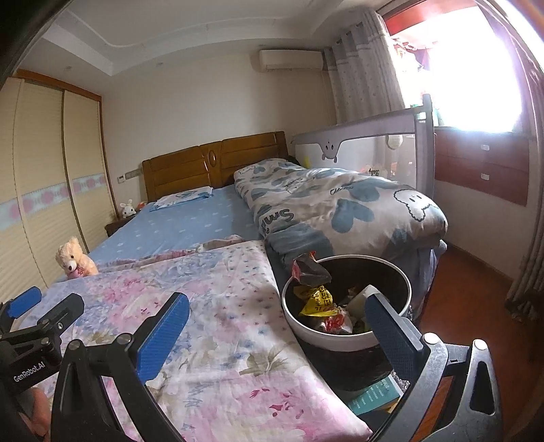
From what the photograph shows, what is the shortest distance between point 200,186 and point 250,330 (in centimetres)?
229.2

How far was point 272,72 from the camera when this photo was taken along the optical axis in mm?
2049

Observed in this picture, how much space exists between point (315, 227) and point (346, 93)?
7.348 ft

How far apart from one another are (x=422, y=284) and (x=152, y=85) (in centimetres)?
313.3

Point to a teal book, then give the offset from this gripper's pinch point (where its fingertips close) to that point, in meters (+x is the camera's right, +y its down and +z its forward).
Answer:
(373, 396), offset (0.196, 0.294, 0.164)

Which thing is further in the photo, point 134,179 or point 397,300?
point 134,179

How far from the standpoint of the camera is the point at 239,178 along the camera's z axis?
2.061m

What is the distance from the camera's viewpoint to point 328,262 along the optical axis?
38.7cm

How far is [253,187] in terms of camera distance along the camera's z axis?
140.5 cm

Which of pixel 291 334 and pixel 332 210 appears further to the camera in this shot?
pixel 332 210

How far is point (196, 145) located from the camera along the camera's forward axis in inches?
85.82

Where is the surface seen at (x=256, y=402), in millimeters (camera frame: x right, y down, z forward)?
(-21, 173, 162)

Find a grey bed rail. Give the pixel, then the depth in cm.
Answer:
[373,142], 94.4 cm

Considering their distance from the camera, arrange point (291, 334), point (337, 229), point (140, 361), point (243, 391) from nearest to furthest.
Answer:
1. point (140, 361)
2. point (243, 391)
3. point (291, 334)
4. point (337, 229)

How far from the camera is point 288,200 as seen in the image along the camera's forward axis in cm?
67.7

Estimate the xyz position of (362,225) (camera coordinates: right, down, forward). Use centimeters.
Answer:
(21.0, -1.9, 48.3)

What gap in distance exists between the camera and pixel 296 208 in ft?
2.002

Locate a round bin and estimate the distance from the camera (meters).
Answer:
(347, 337), 0.210 meters

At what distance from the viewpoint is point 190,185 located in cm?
226.1

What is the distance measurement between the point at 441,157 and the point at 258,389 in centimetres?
176.9

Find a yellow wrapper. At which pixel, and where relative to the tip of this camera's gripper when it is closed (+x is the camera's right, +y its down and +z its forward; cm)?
(314, 301), offset (5.8, 6.9, 18.2)
